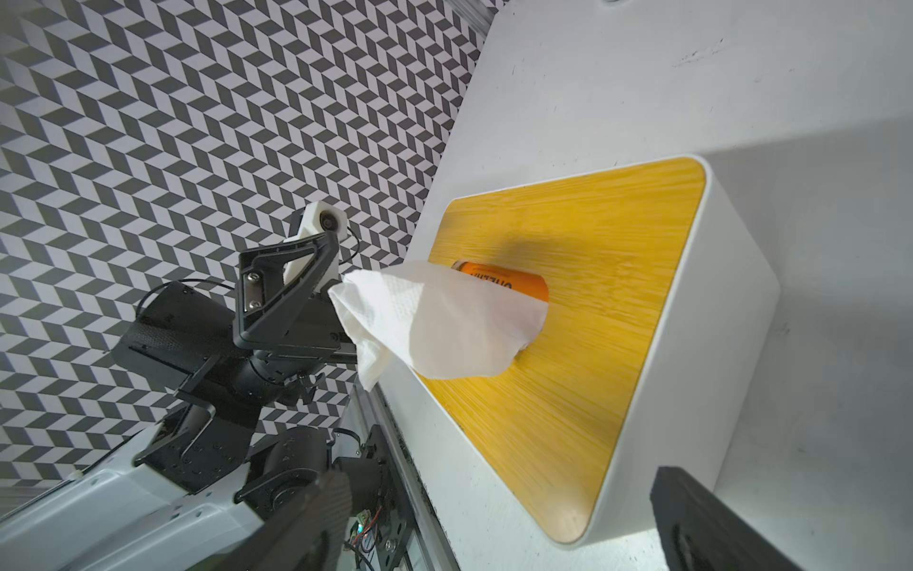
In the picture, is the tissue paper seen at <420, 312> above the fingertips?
Yes.
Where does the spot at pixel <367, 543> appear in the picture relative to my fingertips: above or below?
The spot at pixel <367, 543> appears below the fingertips in the picture.
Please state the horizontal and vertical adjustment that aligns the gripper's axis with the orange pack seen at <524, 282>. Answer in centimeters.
Move 2.2 cm right and 2.6 cm up.
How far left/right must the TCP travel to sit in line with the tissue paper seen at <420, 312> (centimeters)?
Should be 2.0 cm left.
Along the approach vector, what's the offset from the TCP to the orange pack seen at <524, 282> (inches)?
Approximately 3.0 in.
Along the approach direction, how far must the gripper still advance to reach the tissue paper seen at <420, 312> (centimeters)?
3.3 cm along the approach axis.
